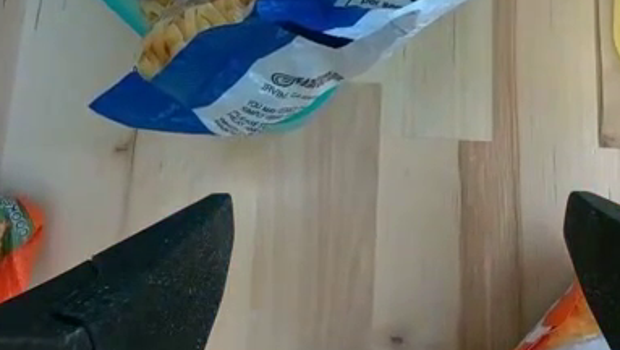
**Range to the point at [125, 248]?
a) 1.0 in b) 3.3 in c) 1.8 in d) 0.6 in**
b

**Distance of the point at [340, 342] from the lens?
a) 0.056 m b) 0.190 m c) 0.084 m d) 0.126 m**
b

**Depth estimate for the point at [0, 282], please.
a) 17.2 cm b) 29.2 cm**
a

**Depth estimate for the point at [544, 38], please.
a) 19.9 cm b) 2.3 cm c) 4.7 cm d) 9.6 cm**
a

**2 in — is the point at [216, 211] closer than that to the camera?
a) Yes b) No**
b

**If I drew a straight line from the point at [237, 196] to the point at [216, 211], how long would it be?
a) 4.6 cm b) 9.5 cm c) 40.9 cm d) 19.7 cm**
b

